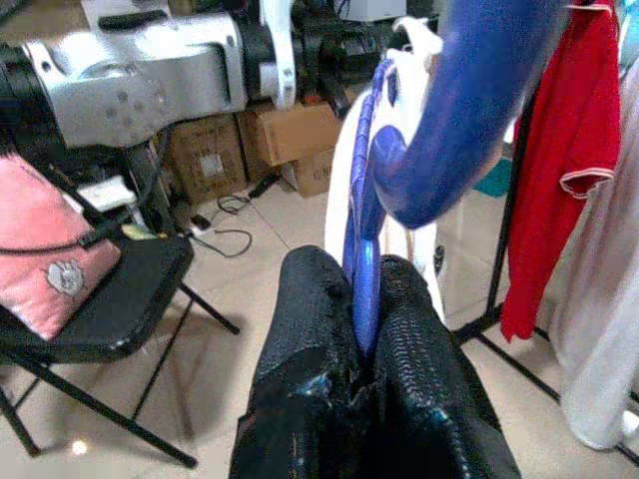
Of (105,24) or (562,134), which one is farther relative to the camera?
(562,134)

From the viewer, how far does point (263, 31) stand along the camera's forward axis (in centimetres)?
23.9

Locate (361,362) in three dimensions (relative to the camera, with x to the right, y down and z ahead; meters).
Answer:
(0.007, 0.021, 0.066)

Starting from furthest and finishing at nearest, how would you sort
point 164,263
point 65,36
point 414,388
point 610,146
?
point 164,263
point 610,146
point 65,36
point 414,388

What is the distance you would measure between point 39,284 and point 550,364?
1.108 m

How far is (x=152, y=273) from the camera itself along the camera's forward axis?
2.788 feet

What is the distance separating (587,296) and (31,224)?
3.520 ft

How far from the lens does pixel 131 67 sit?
215mm

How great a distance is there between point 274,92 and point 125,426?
83.5cm

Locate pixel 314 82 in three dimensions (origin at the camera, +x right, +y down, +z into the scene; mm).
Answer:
(-5, -99, 259)

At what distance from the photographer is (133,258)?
35.23 inches

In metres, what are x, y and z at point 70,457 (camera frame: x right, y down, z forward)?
(-0.587, 0.517, 0.932)

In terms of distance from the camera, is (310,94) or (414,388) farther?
(310,94)

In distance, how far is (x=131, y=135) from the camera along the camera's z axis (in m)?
0.232

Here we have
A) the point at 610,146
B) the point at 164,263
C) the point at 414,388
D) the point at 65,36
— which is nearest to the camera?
the point at 414,388

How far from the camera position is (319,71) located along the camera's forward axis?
25.5 cm

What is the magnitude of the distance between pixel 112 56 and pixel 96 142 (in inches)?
1.87

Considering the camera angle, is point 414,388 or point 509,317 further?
point 509,317

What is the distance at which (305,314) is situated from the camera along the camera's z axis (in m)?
0.066

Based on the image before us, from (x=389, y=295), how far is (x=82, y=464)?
1.133 m

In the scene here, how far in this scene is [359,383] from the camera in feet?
0.202

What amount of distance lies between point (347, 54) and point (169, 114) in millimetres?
114

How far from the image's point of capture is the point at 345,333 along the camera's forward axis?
0.212 ft
